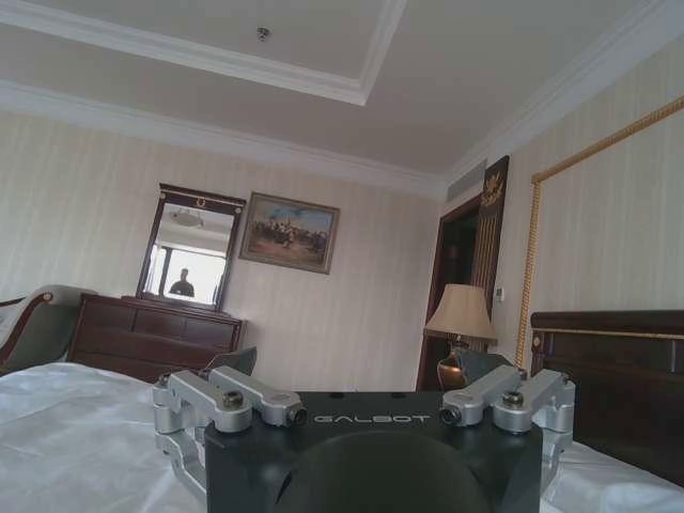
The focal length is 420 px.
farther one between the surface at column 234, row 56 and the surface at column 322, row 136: the surface at column 322, row 136
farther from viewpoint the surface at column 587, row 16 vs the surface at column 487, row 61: the surface at column 487, row 61
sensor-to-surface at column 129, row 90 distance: 3.27 m
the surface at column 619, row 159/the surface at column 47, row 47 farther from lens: the surface at column 47, row 47
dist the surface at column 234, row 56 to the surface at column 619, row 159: 2.33 m
